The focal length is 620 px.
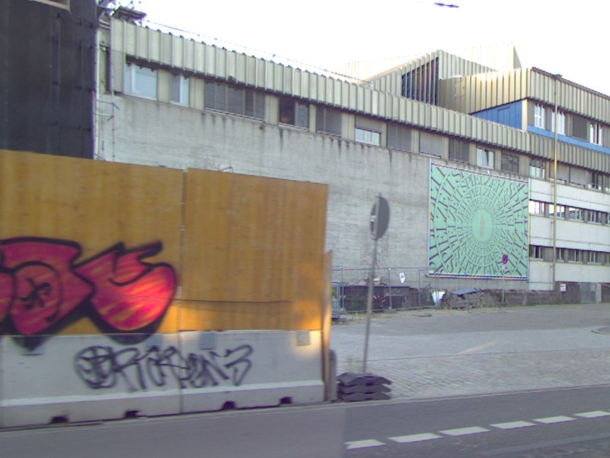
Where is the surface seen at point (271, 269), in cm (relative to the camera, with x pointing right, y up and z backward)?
(-45, -54, -855)

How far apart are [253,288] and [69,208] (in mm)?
2457

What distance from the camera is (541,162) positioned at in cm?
4305

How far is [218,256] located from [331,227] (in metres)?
24.0

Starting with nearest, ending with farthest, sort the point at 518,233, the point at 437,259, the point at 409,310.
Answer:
the point at 409,310
the point at 437,259
the point at 518,233

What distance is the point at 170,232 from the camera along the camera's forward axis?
8.02 meters

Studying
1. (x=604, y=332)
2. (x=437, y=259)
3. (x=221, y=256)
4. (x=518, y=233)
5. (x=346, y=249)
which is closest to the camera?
(x=221, y=256)

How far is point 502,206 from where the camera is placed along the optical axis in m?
39.8

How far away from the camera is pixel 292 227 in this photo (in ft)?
28.5

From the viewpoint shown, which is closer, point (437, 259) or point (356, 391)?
point (356, 391)

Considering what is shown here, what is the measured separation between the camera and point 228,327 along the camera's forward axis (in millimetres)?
8404

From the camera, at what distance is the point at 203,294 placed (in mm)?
8201

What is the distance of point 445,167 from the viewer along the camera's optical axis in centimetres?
3688

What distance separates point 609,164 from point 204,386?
47043 millimetres

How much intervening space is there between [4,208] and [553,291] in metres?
36.9

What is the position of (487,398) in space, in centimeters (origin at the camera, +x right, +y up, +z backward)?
(263, -234, -853)

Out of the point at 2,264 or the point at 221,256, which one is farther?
the point at 221,256

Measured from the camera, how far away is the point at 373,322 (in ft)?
65.8

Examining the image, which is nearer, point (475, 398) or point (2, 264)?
point (2, 264)

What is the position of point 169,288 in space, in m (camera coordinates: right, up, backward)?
(-1.70, -0.73, -8.03)

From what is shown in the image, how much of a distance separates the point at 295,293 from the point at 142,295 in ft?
6.77

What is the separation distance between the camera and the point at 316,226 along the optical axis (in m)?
8.85

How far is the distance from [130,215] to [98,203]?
0.38 metres
